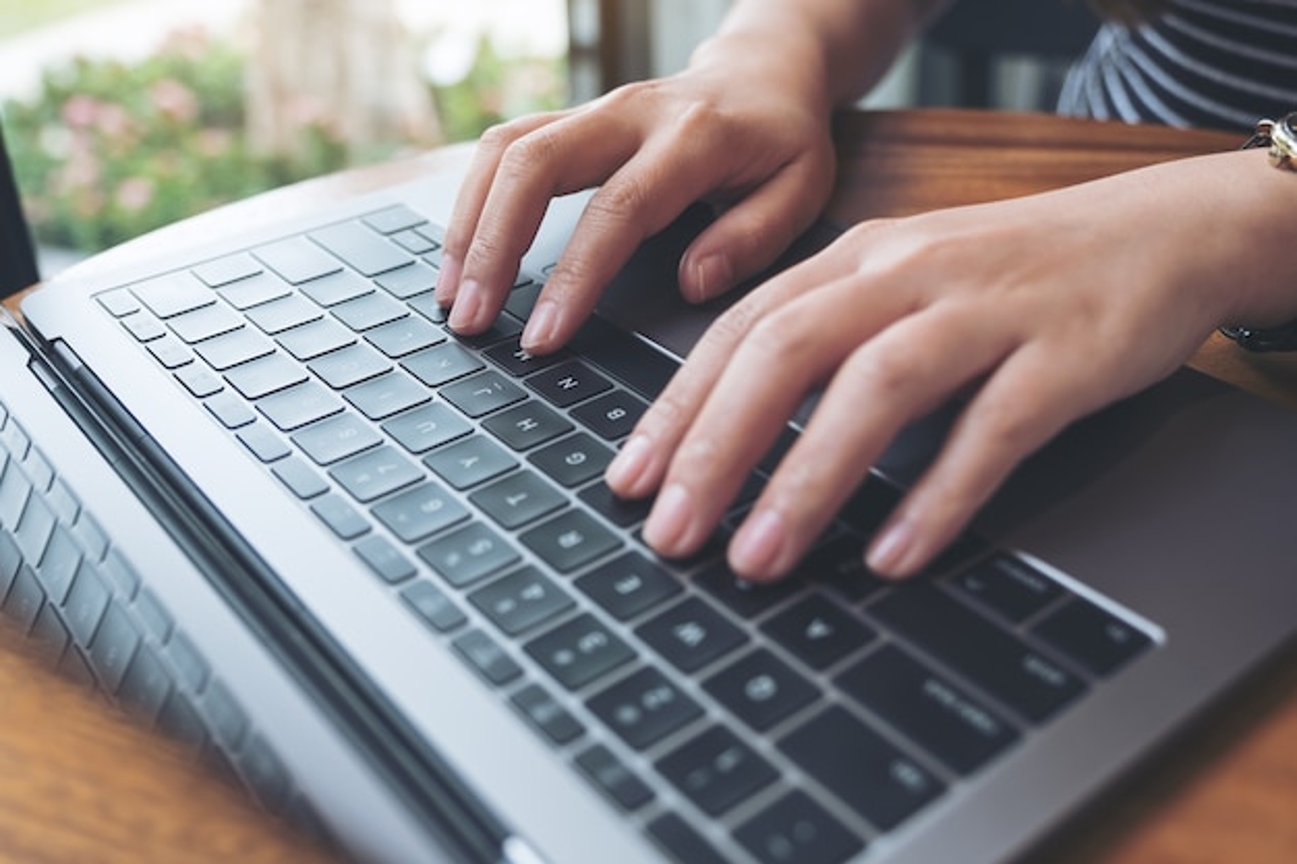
estimated depth of the black keyboard key near column 978, row 649	342 mm.
